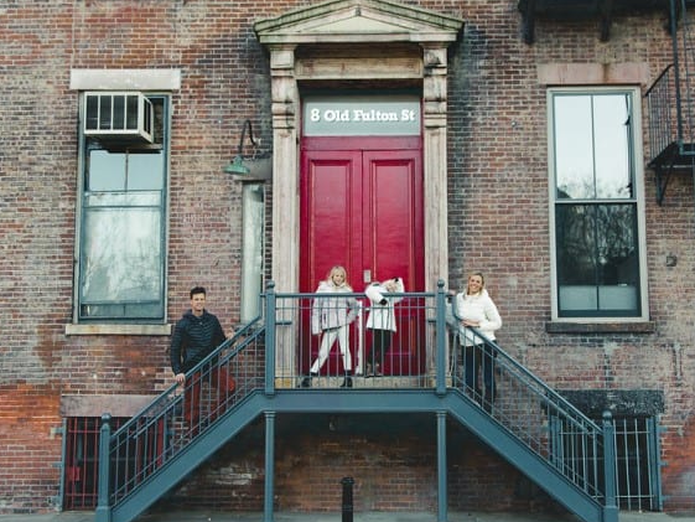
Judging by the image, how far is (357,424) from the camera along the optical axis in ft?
36.5

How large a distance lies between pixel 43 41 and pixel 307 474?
630 cm

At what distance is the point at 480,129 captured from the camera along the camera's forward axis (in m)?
11.6

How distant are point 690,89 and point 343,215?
14.9ft

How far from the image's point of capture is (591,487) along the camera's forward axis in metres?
10.7

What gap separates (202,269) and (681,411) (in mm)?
5958

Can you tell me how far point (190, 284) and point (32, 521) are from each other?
320 cm

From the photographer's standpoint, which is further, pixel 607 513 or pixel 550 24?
pixel 550 24

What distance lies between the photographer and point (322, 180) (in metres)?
11.9

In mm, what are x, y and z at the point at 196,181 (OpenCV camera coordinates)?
(-1860, -978, 11786)

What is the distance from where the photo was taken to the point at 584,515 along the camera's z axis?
389 inches

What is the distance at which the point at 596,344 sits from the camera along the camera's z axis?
11190 millimetres

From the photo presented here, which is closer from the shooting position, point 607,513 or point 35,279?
point 607,513

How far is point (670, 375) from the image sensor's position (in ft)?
36.3

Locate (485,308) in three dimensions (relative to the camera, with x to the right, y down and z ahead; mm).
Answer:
(1547, 530, 10629)

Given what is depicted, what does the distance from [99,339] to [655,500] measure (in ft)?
22.4

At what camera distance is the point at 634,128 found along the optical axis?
1157 cm

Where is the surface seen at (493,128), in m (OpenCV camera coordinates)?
(1.80, -1.63, 11.61)

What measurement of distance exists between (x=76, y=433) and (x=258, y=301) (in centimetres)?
267

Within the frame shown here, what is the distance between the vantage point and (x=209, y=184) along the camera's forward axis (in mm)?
11755
